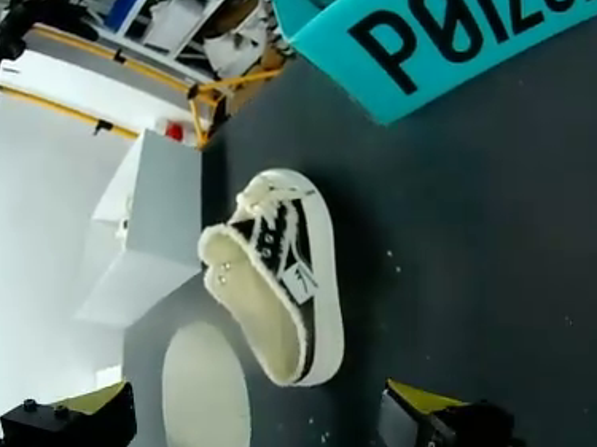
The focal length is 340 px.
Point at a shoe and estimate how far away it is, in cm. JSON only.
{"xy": [269, 260], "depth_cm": 30.1}
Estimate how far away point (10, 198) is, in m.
1.417
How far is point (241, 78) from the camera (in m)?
1.863
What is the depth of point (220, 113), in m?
2.276
